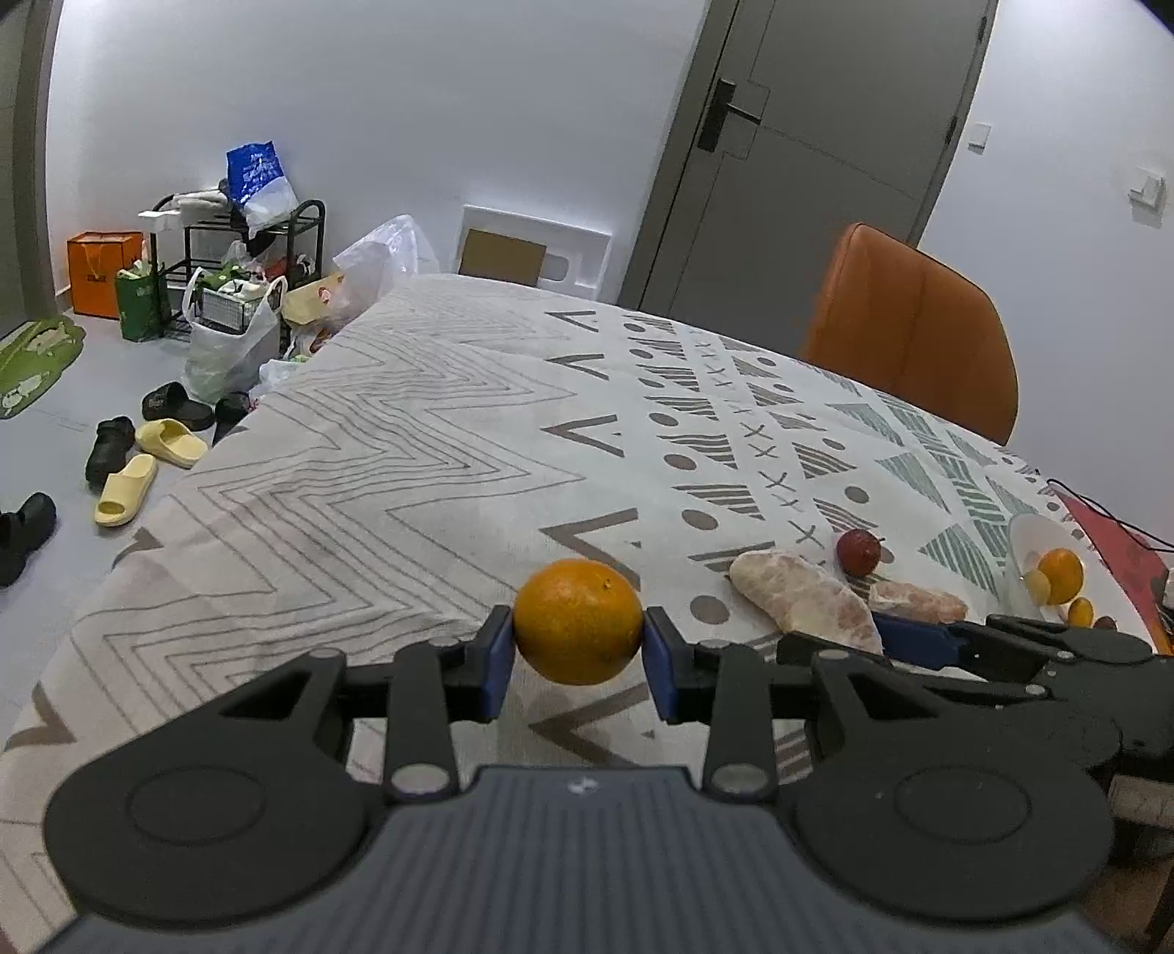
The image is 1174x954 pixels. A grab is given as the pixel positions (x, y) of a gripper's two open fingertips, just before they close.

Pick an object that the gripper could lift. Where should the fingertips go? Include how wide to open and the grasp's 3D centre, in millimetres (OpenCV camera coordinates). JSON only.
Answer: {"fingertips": [[822, 539], [886, 572]], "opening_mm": 42, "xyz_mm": [143, 35, 260]}

